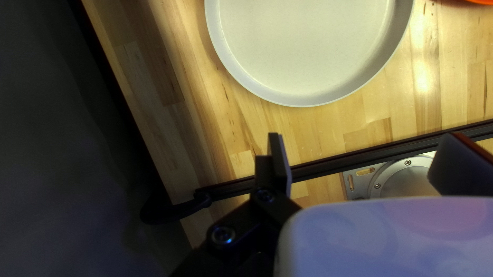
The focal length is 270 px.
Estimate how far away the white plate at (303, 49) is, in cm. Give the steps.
True size ≈ 22.5 cm
Opposite edges: (217, 53), (392, 53)
Apparent size = 392 - 217 = 175 px
Distance from the camera = focal length · true size / apparent size = 270 · 22.5 / 175 = 34.7 cm
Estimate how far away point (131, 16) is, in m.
0.357
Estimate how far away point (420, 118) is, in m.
0.393
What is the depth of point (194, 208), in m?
0.429
